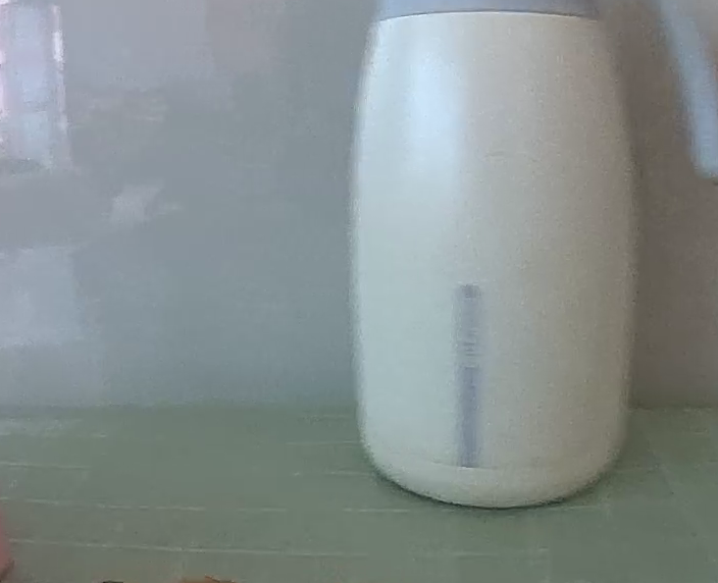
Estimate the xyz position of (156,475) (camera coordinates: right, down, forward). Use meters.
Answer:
(-0.102, 0.090, 0.364)

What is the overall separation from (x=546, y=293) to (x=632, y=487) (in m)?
0.108

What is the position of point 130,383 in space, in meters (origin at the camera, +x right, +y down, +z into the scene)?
(-0.146, 0.056, 0.467)

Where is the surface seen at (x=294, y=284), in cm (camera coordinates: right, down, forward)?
(-3.7, -0.4, 44.1)

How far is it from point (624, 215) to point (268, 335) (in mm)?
225

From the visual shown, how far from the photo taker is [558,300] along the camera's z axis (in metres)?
0.298

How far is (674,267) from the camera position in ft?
1.351

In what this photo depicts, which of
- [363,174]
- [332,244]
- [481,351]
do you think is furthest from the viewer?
[332,244]

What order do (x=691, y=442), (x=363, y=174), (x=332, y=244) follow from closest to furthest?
(x=363, y=174) → (x=691, y=442) → (x=332, y=244)

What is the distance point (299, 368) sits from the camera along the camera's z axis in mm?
450

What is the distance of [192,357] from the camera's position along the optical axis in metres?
0.457

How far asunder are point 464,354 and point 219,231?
19.4 cm

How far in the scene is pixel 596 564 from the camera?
27.4cm

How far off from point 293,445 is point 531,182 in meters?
0.190

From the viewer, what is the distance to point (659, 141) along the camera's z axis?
1.301 feet

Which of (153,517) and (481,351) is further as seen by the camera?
(153,517)

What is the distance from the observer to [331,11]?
0.404 meters

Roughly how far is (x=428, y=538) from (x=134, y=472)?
0.523 feet

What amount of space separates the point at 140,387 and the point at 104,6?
0.239 m

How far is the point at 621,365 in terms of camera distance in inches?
12.81

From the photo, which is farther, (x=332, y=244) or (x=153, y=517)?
(x=332, y=244)

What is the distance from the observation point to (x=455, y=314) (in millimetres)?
300

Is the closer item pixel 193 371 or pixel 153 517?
pixel 153 517
